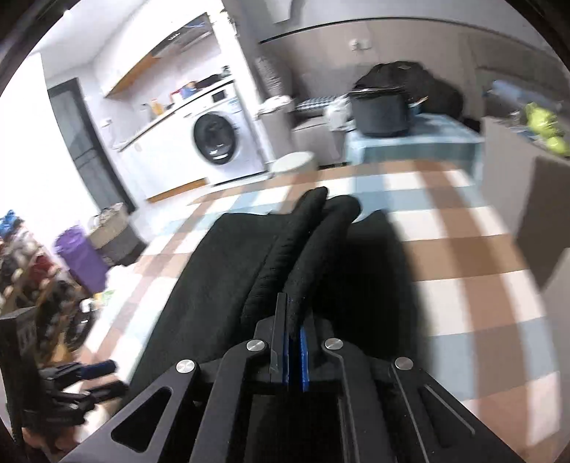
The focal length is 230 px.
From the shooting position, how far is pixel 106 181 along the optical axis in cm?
210.3

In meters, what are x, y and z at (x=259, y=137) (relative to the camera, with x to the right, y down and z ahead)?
(-0.222, -0.814, 1.816)

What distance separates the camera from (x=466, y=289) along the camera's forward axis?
0.166 meters

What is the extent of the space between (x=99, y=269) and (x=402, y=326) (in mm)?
1731

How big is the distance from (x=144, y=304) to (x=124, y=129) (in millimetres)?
3144

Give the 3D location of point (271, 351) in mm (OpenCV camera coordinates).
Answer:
(-5, 45, 76)

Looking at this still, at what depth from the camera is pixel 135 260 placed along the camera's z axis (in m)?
1.384

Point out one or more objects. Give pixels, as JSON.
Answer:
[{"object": "black cloth", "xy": [299, 249]}]

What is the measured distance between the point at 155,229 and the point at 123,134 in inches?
64.85

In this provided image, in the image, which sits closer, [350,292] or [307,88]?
[350,292]

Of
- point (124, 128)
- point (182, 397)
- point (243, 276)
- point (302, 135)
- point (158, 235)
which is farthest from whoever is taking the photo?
point (124, 128)

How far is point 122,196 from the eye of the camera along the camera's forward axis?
7.667 feet

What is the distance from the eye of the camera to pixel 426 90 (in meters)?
1.015

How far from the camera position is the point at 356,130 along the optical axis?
981 mm

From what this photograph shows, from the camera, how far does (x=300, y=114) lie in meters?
1.548

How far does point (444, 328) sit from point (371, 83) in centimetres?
166.7

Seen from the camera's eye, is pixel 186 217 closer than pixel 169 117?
Yes

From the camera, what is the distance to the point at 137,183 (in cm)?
248.6
